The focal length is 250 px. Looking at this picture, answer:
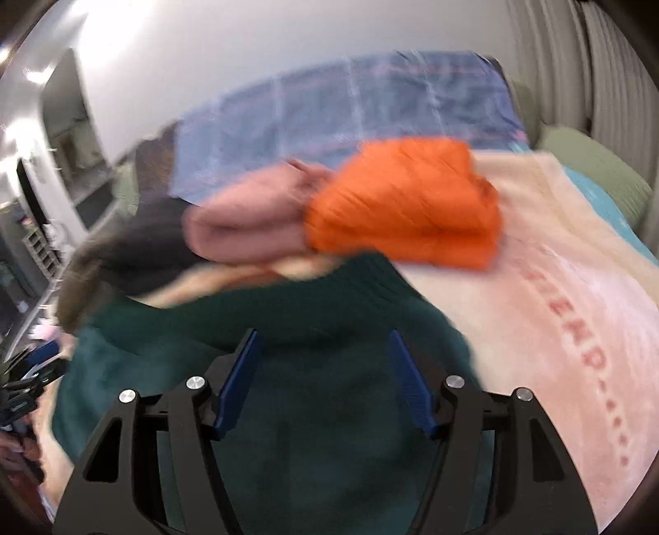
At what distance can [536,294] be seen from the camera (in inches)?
7.95

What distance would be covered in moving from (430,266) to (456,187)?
0.323 feet

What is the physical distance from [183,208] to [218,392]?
1.853 feet

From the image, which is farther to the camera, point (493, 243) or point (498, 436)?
point (493, 243)

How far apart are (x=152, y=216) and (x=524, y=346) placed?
2.110 ft

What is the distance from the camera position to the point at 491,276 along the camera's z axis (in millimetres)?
244

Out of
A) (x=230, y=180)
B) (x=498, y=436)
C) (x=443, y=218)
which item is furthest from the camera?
(x=230, y=180)

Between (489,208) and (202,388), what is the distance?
33.6 cm

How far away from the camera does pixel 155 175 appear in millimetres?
1050

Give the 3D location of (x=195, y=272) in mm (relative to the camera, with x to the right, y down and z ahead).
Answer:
(-232, 5, 406)

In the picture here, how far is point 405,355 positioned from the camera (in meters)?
0.094

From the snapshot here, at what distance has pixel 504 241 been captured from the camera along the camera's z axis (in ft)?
1.057

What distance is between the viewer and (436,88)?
0.741m

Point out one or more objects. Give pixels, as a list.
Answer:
- bed (556, 288)

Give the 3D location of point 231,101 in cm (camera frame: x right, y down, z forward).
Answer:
(-43.7, -77.1, 91.0)

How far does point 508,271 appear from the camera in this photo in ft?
0.802

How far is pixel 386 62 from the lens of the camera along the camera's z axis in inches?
29.93
